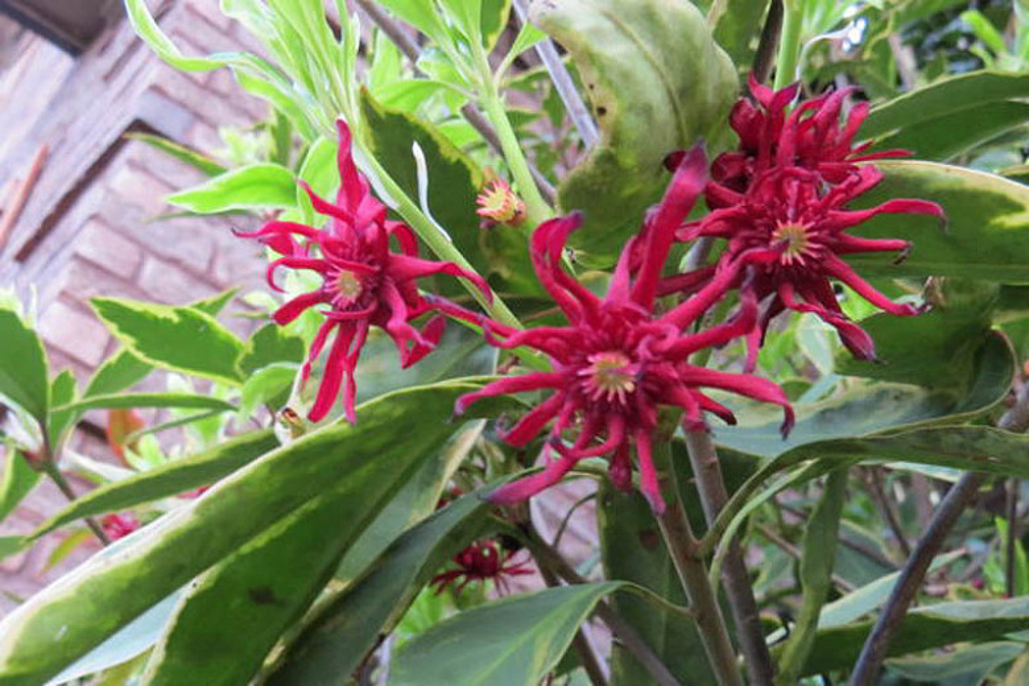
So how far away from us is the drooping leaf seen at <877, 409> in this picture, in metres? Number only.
0.30
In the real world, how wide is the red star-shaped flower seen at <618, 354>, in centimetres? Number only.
5
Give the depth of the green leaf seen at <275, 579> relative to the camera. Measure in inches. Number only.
10
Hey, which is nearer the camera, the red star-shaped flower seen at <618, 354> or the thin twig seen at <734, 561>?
red star-shaped flower
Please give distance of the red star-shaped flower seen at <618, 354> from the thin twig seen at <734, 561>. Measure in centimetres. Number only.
8
